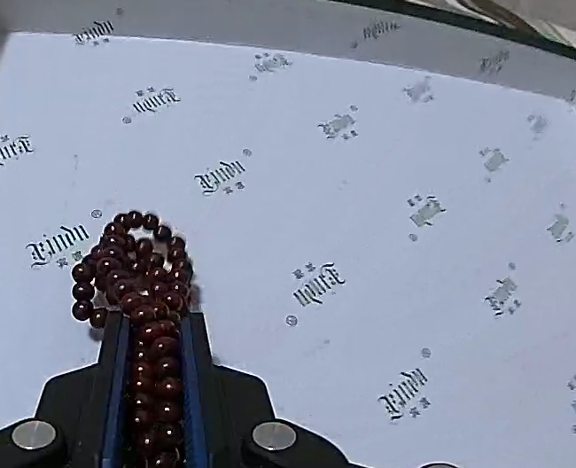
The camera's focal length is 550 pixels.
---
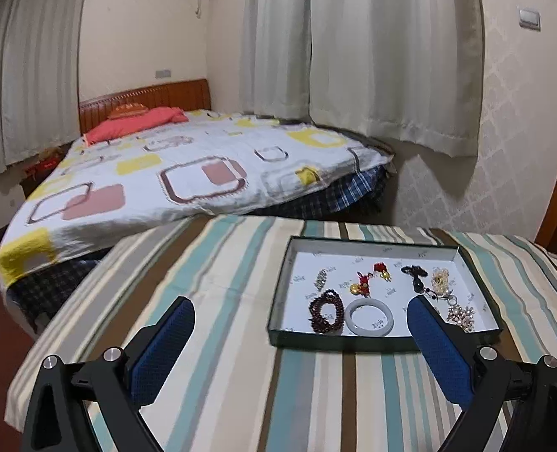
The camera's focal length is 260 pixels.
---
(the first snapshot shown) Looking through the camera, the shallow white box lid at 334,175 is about 19.8 cm away.
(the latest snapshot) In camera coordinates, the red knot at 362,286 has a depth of 38.0 cm.
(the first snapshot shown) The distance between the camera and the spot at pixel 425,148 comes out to 22.4 cm.
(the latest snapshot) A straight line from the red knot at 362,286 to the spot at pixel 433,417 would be 23.0 cm long.
